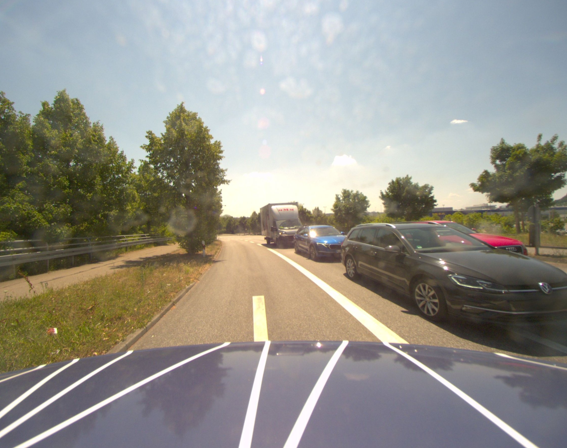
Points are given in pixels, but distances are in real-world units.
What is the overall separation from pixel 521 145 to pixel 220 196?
87.3ft

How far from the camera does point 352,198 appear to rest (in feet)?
142

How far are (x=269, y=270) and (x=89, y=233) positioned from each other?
420 inches

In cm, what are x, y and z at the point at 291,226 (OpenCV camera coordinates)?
(57, 21, 1730)

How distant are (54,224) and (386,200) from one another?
36747 mm

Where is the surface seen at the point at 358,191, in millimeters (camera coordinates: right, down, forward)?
(13689, -5955, 43693)

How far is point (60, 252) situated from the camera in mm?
9026

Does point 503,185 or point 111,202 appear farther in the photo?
point 503,185

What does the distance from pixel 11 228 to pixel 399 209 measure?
126 ft

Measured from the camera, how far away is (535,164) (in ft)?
62.4

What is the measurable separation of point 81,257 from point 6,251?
342 centimetres

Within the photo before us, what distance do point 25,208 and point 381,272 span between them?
43.2 feet

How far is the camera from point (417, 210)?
1389 inches

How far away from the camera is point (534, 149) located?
20741 mm

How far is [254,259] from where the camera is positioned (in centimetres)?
1170

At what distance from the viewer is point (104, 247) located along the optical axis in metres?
11.6

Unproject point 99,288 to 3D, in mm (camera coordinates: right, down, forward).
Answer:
(-4549, 1595, 5338)

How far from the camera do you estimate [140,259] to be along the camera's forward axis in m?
11.7

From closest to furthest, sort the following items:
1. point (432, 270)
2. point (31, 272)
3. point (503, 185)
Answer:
point (432, 270), point (31, 272), point (503, 185)

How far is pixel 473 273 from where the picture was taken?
3.44 metres

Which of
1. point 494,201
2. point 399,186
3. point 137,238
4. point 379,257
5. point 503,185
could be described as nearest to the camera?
point 379,257

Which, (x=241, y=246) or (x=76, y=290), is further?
(x=241, y=246)

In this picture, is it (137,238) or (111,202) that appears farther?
(137,238)
